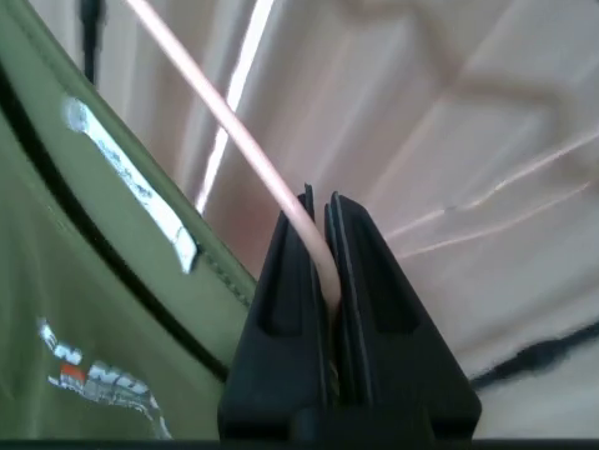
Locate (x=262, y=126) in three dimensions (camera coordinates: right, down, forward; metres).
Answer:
(-0.065, -0.175, 0.723)

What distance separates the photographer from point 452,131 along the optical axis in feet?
1.904

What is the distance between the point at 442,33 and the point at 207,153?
500 millimetres

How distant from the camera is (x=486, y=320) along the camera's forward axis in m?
0.781

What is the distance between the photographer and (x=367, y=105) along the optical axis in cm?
61.0

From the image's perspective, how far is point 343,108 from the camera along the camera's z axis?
2.068 feet

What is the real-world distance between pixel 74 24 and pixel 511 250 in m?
0.889

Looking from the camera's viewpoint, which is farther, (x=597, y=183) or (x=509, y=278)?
(x=509, y=278)

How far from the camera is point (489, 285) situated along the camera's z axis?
712 mm

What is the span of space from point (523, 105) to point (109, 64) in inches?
29.01

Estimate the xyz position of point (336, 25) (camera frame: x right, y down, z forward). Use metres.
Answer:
(0.051, -0.273, 0.554)

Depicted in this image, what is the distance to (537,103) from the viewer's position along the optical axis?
512 millimetres

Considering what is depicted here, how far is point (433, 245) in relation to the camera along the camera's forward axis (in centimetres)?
72.1

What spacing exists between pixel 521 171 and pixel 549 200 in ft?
0.193

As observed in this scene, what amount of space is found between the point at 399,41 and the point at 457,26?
0.237 ft

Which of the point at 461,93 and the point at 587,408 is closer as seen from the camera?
the point at 461,93

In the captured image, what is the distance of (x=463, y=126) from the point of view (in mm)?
568

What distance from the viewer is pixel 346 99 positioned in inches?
24.36

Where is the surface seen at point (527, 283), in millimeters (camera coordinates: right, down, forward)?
(385, 98, 685)

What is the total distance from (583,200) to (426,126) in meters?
0.234

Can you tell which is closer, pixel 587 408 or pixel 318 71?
pixel 318 71
